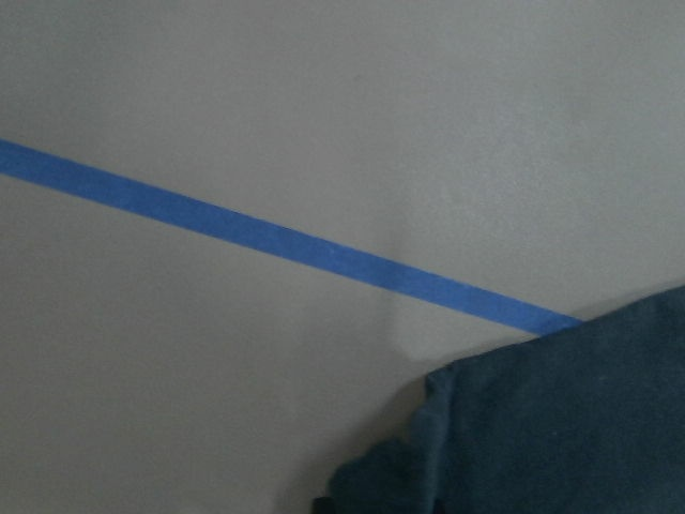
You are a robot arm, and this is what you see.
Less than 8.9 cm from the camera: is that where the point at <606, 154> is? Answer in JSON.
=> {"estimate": false}
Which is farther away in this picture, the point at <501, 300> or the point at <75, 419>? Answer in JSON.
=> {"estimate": "point at <501, 300>"}
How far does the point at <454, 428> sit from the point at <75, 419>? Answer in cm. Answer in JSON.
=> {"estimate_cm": 11.5}
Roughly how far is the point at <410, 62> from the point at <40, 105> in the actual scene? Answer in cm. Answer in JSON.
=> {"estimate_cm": 12.3}
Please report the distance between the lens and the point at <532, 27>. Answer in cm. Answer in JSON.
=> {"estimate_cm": 19.7}
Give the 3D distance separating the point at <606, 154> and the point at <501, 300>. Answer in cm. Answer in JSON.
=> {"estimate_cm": 7.6}
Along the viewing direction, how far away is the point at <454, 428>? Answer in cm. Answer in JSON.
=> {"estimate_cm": 16.3}
